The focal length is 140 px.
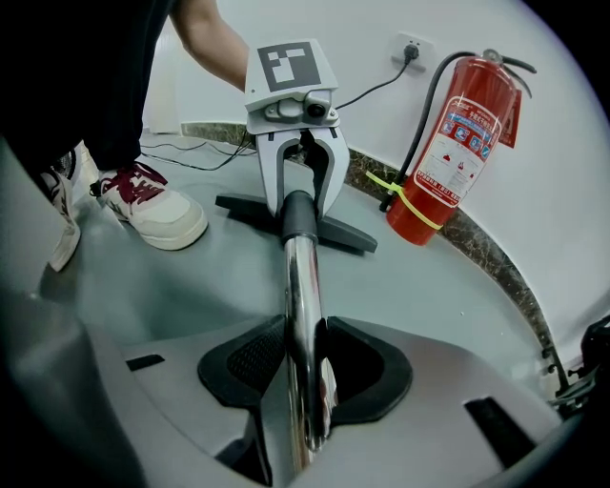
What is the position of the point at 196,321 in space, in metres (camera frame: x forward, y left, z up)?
(0.130, 0.125, -0.087)

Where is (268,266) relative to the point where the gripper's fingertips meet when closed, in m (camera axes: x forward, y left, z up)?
(0.089, 0.046, 0.024)

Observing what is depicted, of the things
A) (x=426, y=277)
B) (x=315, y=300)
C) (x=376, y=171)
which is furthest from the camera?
(x=376, y=171)

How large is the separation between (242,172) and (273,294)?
14.29 inches

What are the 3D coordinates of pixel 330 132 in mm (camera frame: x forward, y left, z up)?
(146, -29, 138)

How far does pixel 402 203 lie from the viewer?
0.287 meters

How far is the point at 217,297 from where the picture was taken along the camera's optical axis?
0.154 meters

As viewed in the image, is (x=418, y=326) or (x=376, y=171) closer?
(x=418, y=326)

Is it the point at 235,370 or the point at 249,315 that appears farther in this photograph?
the point at 249,315

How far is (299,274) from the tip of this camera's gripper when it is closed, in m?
0.032

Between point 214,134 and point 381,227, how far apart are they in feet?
2.789

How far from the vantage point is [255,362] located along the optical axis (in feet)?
0.219

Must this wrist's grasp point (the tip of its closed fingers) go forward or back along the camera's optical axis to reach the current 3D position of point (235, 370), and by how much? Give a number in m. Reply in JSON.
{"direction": "back", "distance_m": 0.056}

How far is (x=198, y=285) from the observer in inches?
6.15

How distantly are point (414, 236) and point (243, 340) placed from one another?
36.9 cm

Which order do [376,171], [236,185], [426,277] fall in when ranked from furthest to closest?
[376,171] > [236,185] > [426,277]

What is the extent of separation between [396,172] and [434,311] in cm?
35.0

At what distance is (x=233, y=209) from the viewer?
0.217 metres

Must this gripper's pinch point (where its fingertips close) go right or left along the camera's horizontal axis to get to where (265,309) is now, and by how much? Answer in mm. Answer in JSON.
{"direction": "left", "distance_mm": 41}

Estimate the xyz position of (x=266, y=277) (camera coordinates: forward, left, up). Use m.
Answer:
(0.184, 0.053, -0.043)

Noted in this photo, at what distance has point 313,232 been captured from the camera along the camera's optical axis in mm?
141

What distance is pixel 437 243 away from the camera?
33.0 centimetres

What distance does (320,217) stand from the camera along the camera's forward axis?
17.6cm

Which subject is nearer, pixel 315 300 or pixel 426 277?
pixel 315 300

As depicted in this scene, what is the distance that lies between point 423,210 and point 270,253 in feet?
1.030

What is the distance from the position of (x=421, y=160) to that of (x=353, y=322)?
336mm

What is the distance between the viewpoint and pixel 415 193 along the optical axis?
253 millimetres
